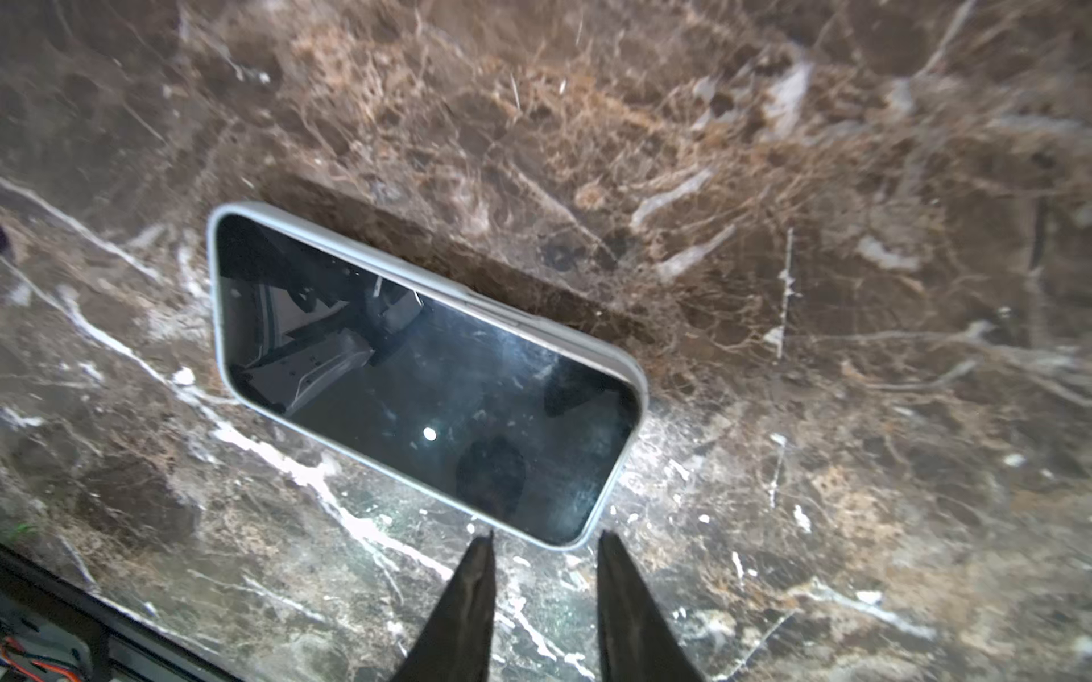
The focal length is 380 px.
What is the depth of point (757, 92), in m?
0.097
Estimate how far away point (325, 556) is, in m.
0.178
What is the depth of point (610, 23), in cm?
9.9
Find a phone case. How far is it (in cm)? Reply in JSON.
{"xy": [540, 330], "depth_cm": 11.3}
